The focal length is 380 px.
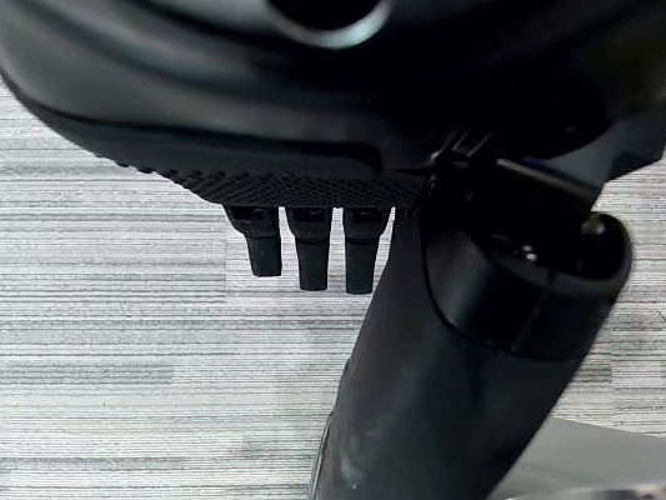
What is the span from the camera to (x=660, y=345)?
1.600ft

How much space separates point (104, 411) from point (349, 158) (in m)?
0.589

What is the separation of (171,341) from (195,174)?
1.655 ft

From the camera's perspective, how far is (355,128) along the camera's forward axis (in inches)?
2.24

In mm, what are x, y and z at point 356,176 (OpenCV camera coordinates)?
(5, -14, 73)

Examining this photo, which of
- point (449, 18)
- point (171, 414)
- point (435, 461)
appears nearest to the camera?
point (449, 18)

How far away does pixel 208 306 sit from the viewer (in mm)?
524

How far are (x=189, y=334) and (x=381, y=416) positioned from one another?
0.494 metres

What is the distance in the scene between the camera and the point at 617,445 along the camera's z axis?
0.128 m

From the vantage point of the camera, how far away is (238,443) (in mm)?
494

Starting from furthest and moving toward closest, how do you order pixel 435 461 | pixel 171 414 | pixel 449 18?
1. pixel 171 414
2. pixel 435 461
3. pixel 449 18

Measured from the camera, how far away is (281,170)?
0.236 feet

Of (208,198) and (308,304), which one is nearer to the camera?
(208,198)

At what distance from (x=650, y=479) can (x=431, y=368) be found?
0.095 m

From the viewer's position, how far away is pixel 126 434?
503 millimetres

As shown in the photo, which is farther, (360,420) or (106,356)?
(106,356)

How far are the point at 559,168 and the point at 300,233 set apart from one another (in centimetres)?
11.1

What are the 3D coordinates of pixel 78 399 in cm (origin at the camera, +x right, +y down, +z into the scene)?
(-34.1, 20.1, 51.3)

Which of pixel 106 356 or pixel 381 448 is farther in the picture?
pixel 106 356

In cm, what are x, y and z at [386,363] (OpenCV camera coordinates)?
(1.1, 2.2, 7.2)

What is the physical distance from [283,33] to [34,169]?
670mm

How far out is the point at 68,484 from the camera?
0.497 meters

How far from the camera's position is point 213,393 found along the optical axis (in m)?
0.505
